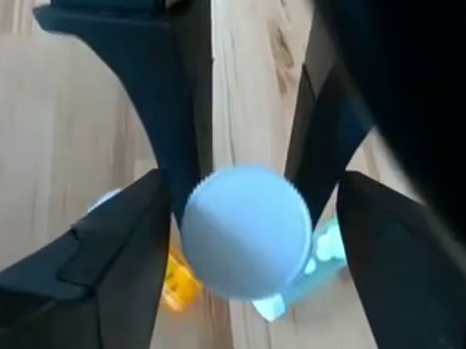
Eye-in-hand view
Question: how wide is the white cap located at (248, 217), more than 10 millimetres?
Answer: Yes.

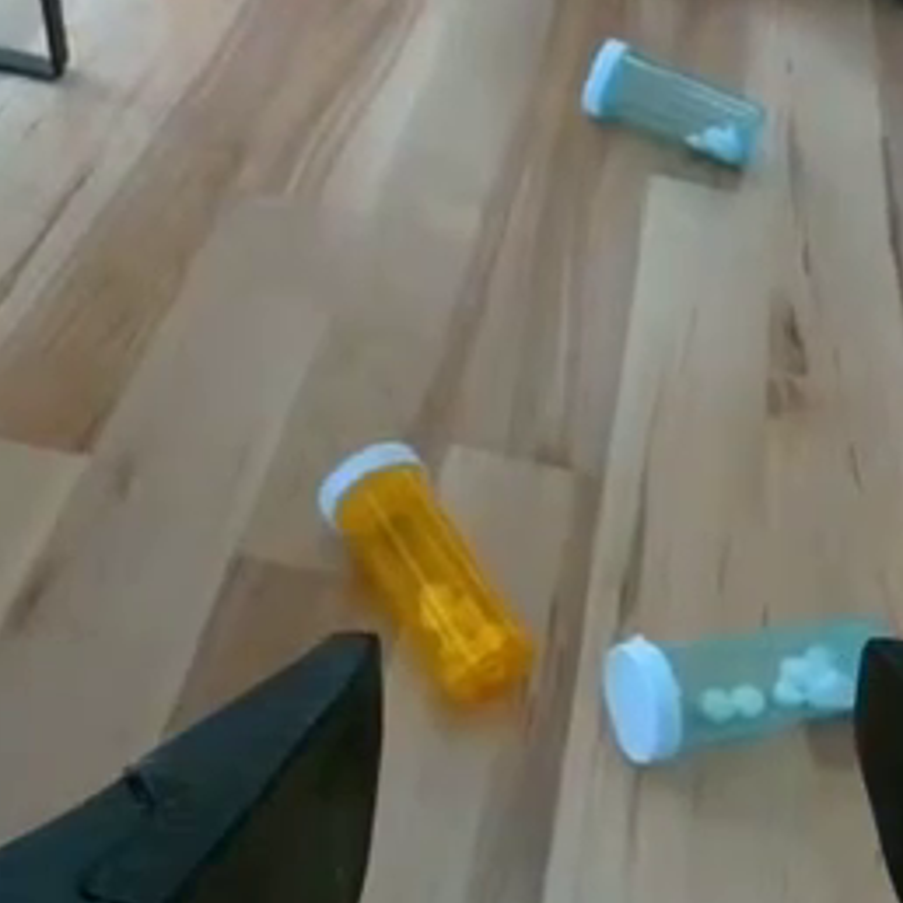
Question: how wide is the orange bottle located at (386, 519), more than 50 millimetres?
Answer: No.

